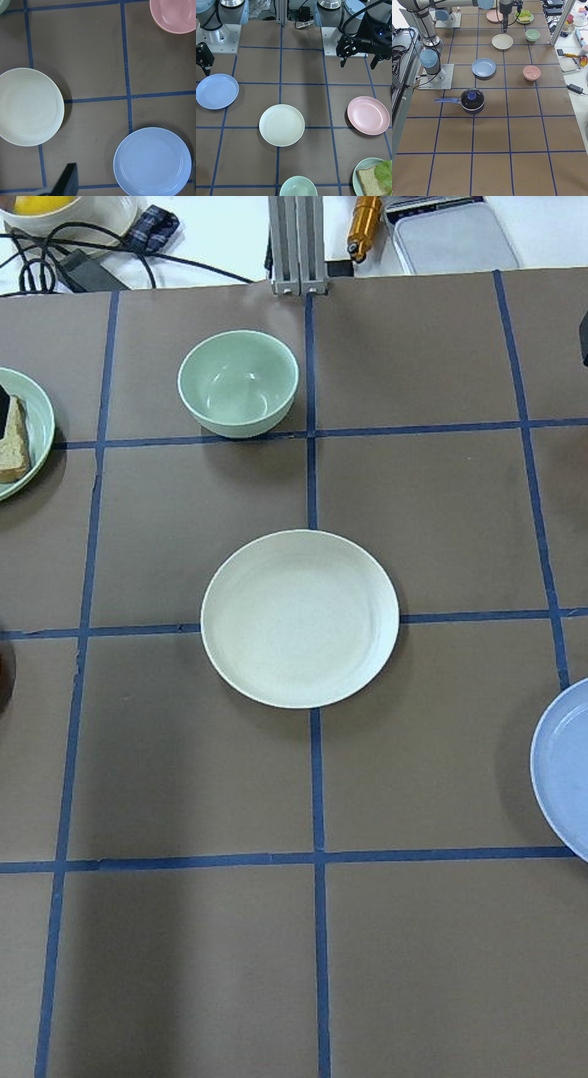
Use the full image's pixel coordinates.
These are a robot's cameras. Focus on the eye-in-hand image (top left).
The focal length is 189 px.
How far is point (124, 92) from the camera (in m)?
0.49
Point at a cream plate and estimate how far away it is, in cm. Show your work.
Pixel: (25, 106)
Opposite edges: (26, 67), (26, 146)
Size in pixels = 146 - 67 = 79 px
Real size ≈ 20.4 cm
Depth = focal length × real size / size in pixels = 189 × 20.4 / 79 = 48.8 cm
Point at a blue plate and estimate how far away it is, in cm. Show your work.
Pixel: (152, 161)
Opposite edges: (113, 161), (191, 161)
Size in pixels = 191 - 113 = 78 px
Real size ≈ 20.3 cm
Depth = focal length × real size / size in pixels = 189 × 20.3 / 78 = 49.2 cm
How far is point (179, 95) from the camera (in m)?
0.49
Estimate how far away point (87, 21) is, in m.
0.48
